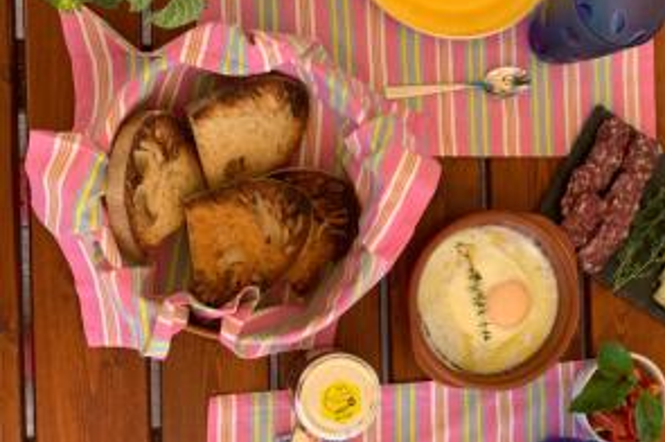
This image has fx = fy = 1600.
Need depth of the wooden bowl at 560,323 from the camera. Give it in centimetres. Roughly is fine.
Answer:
The wooden bowl at 560,323 is at a depth of 156 centimetres.
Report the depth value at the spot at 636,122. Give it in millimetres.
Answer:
Looking through the camera, the spot at 636,122 is about 1659 millimetres away.
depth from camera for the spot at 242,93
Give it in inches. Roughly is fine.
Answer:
The spot at 242,93 is at a depth of 58 inches.
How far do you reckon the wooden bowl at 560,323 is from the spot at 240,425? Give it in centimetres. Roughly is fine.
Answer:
The direct distance between the wooden bowl at 560,323 and the spot at 240,425 works out to 33 centimetres.
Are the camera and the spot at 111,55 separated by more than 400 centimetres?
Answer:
Nope.
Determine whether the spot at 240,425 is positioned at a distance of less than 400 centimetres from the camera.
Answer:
Yep.
